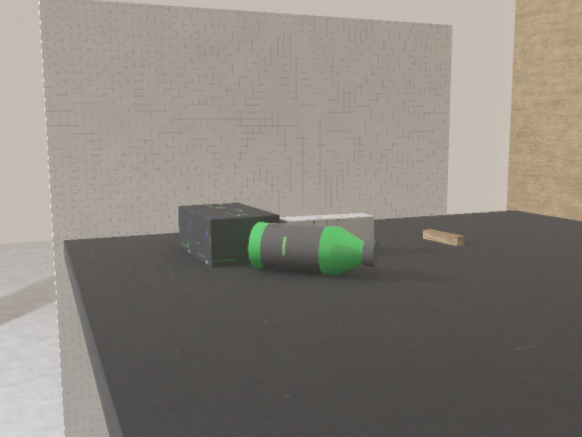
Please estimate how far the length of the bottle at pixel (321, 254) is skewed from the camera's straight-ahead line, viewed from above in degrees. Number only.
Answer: 68
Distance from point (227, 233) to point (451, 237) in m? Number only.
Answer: 0.348
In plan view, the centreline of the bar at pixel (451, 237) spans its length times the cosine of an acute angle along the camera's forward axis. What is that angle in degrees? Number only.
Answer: 30
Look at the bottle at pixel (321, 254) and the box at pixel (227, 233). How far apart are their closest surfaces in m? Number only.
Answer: 0.007
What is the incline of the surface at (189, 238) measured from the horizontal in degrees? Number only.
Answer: 90
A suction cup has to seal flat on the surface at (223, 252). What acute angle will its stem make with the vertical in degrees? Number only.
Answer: 90
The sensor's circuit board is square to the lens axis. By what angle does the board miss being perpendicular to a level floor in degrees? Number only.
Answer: 8
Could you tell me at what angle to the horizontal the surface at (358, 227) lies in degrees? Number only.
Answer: 90
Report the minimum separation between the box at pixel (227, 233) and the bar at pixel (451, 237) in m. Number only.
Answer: 0.270
